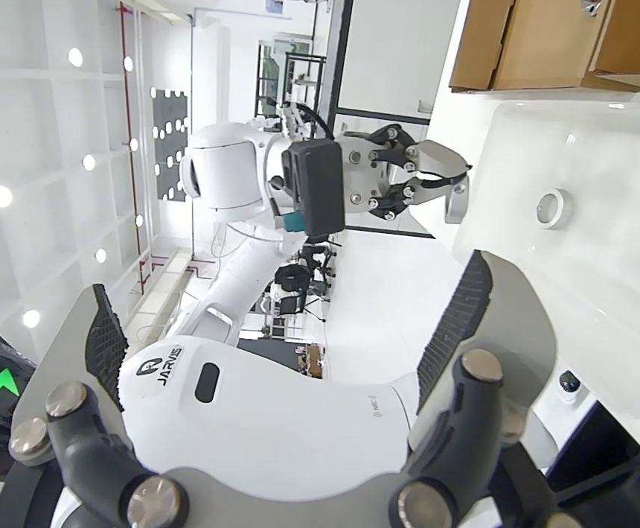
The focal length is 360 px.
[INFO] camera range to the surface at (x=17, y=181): 379.1 cm
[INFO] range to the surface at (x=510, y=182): 55.2 cm
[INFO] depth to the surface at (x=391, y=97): 103.4 cm
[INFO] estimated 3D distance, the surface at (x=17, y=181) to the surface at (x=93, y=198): 137.1 cm
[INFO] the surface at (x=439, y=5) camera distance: 94.5 cm
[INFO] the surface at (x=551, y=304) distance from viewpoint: 44.7 cm
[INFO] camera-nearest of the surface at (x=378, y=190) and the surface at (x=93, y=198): The surface at (x=378, y=190)
